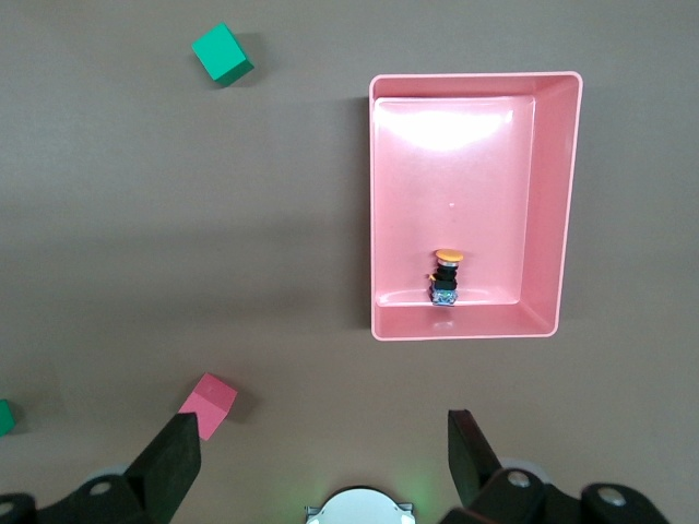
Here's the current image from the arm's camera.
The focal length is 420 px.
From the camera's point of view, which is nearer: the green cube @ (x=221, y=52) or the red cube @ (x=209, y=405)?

The green cube

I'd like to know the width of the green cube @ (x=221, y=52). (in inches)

2.0 inches

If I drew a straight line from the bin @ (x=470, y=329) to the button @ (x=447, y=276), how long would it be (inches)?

3.2 inches

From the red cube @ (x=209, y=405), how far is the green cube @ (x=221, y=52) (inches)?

18.8 inches

